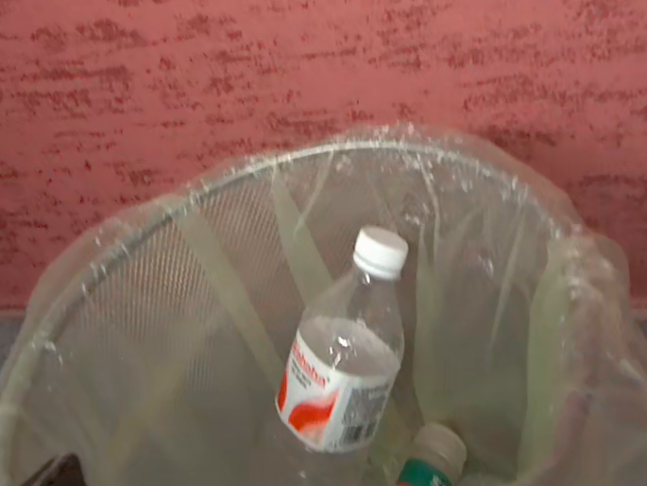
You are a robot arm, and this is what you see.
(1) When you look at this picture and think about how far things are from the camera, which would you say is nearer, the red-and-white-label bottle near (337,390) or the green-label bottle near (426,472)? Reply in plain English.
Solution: Of the red-and-white-label bottle near (337,390) and the green-label bottle near (426,472), the camera is closer to the red-and-white-label bottle.
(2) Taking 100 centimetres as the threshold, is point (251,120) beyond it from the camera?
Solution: Nope.
